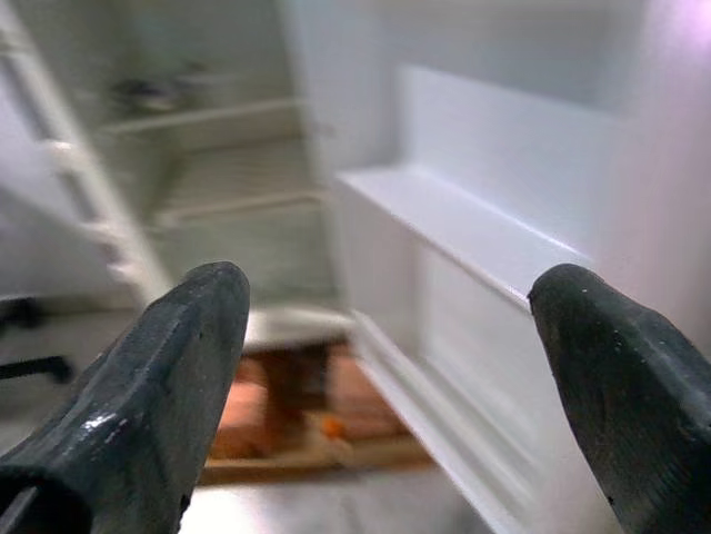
the spot at x=449, y=208 minus the spot at x=623, y=511 depth: 33 cm.
the spot at x=343, y=488 depth estimate: 84 cm.
relative depth the spot at x=70, y=157 wrt the spot at x=130, y=358: 53 cm.
farther one between the spot at x=397, y=179 and the spot at x=116, y=359: The spot at x=397, y=179.
the spot at x=623, y=511 ↔ the spot at x=130, y=358 distance: 8 cm.
